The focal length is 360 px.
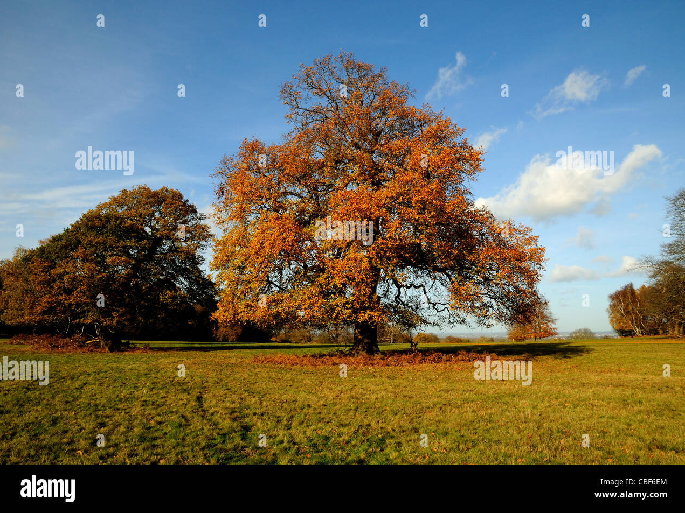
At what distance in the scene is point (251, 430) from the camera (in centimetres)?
747

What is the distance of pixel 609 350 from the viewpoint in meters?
29.7

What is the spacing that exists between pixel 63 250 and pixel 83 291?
14.4 feet

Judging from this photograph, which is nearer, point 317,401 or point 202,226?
point 317,401

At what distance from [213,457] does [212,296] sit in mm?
27799

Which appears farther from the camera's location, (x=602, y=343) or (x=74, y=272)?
(x=602, y=343)

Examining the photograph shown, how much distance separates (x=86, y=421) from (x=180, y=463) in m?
3.59

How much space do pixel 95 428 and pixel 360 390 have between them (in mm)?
7282

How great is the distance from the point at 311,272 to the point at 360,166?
692cm

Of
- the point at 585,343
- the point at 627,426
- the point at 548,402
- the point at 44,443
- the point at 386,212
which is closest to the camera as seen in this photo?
the point at 44,443

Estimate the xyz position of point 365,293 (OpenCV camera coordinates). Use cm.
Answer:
(114, 185, 1787)

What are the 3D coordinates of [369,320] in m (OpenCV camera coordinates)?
(1.45, 3.44, 19.20)

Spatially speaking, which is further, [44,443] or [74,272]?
[74,272]

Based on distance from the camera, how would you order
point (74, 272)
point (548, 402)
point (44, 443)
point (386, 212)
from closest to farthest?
point (44, 443) → point (548, 402) → point (386, 212) → point (74, 272)

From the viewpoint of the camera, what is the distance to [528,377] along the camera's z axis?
46.9 ft

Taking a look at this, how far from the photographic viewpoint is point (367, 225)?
60.2ft

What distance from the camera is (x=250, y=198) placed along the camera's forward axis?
67.9 ft

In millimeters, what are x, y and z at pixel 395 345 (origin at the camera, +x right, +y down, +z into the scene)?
(7385, 12386, 49850)

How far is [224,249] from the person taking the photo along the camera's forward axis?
2089cm

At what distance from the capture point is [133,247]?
28.8 m

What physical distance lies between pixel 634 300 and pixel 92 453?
95.4 metres

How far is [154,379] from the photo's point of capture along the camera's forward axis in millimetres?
13461

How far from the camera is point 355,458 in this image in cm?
600
